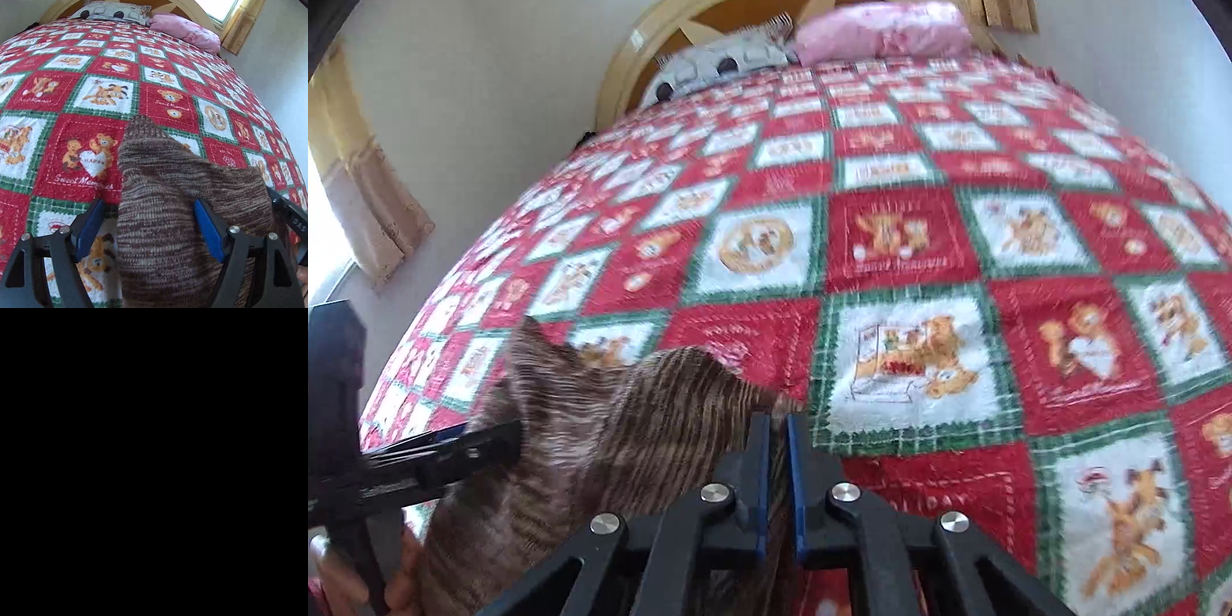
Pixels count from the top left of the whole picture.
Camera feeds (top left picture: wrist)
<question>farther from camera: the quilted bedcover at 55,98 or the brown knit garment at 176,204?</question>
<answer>quilted bedcover</answer>
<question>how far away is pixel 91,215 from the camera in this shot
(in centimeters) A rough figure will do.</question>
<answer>8</answer>
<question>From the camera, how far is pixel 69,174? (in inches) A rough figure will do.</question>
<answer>4</answer>
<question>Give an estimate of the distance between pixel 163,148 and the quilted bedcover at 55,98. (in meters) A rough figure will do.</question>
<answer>0.15</answer>
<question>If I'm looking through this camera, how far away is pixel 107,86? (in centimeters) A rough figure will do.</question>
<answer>19</answer>
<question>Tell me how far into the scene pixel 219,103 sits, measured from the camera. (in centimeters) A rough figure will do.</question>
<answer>27</answer>
